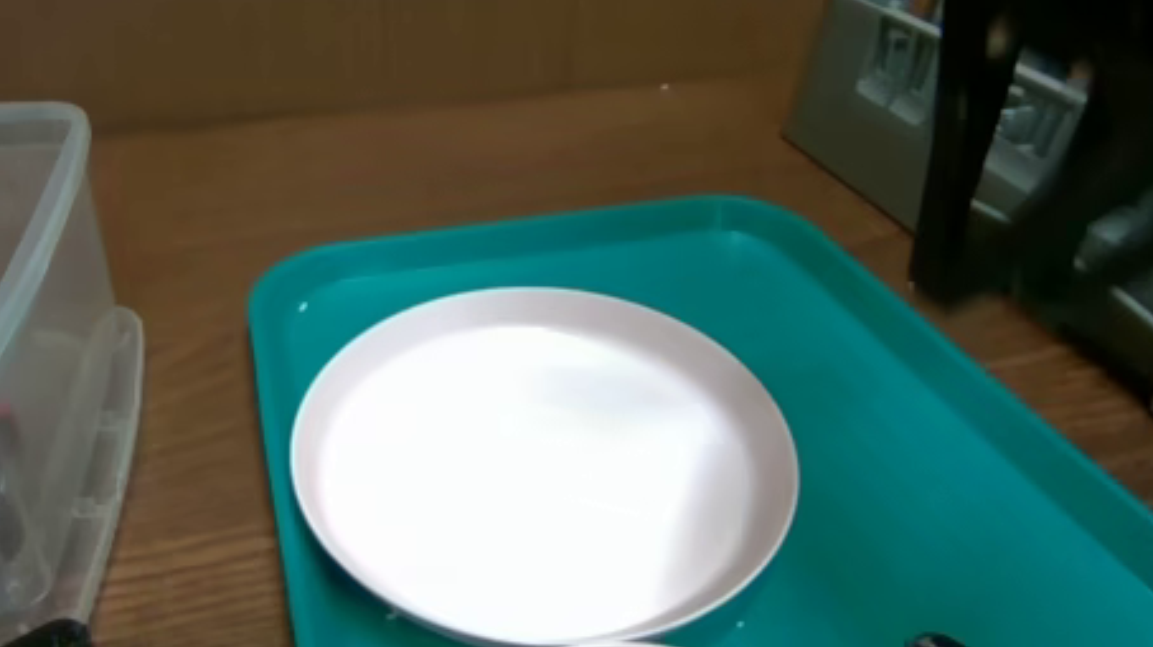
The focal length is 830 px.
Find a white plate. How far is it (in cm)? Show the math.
Position in the image: (544, 465)
Edges: (293, 469), (796, 469)
Apparent size = 796 − 293 = 503 px
True size ≈ 18.2 cm
Depth = focal length × true size ÷ apparent size = 830 × 18.2 ÷ 503 = 30.0 cm
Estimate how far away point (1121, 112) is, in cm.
15.7
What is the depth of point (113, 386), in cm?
34.0
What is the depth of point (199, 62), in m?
0.545
